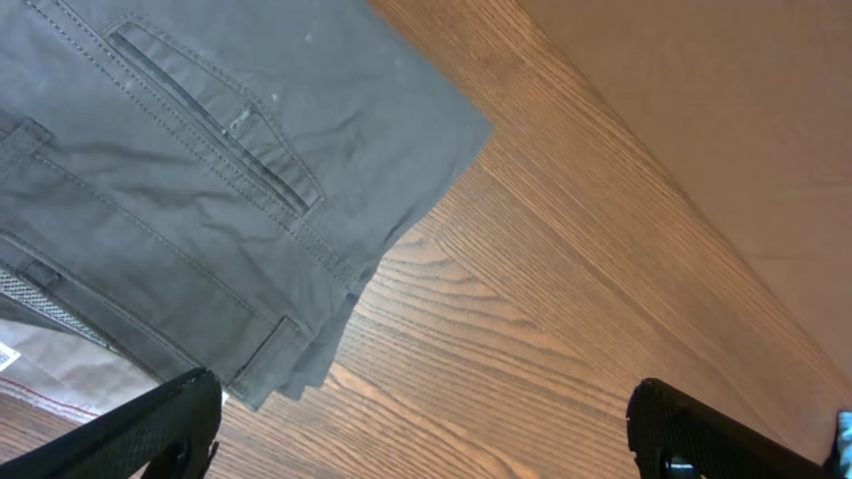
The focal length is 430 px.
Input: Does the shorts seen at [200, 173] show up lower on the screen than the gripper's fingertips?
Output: no
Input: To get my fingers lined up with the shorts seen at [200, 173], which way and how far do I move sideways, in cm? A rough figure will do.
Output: left by 12 centimetres
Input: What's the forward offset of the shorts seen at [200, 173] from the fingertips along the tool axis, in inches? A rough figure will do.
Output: approx. 6 inches
